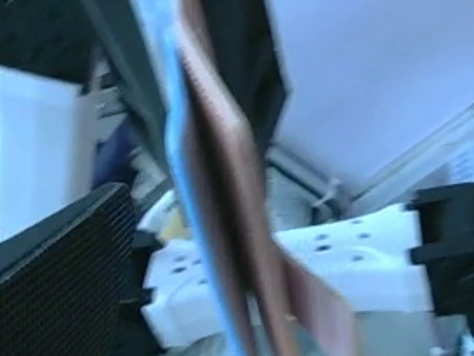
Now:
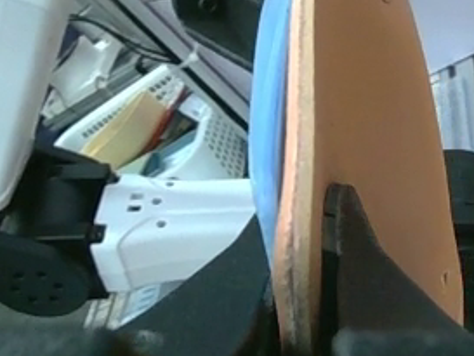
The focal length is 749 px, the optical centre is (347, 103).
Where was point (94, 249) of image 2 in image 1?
[145, 310]
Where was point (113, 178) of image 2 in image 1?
[160, 244]
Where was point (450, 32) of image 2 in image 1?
out of view
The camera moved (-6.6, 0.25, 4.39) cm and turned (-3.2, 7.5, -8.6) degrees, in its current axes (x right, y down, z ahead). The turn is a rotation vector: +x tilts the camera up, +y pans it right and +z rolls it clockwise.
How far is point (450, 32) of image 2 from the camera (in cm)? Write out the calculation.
Match in image 1: out of view, so can't triangulate
Depth ≈ 76.6 cm
